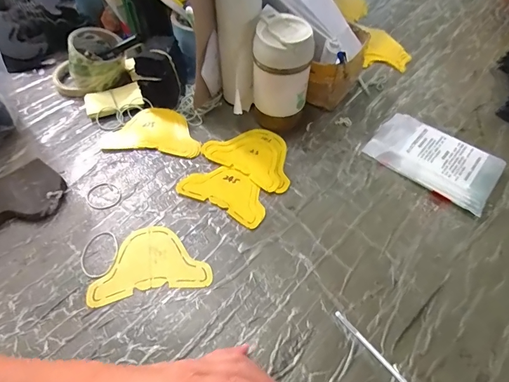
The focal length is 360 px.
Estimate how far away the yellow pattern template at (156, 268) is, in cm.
44.9
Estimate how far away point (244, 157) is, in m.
0.55
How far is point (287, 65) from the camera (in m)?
0.50
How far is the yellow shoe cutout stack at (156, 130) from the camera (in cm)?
58.0
